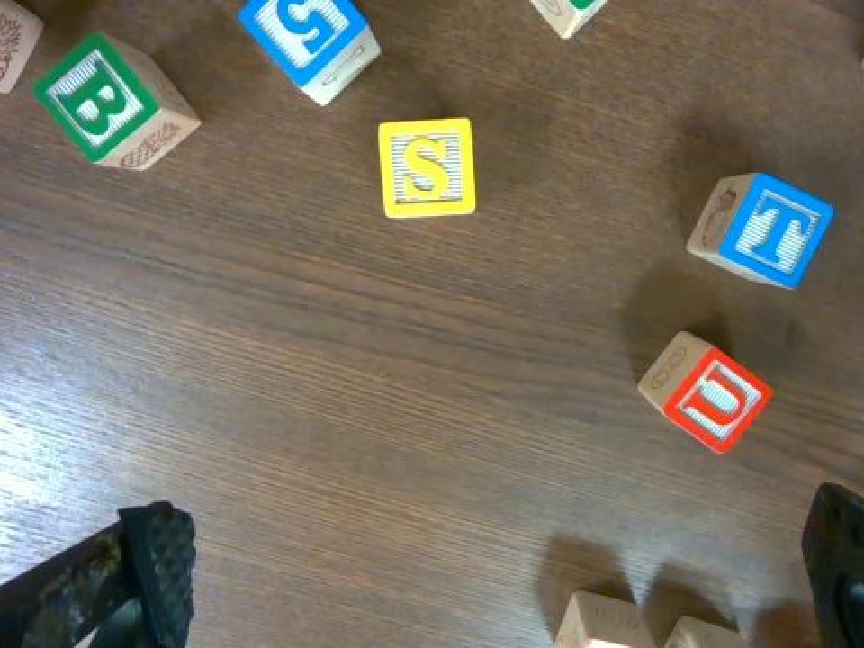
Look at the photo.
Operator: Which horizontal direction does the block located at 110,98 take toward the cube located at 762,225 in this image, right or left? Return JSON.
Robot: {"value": "right"}
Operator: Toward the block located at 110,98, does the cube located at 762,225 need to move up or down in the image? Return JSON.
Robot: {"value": "up"}
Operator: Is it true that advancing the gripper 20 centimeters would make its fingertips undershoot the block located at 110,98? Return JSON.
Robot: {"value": false}
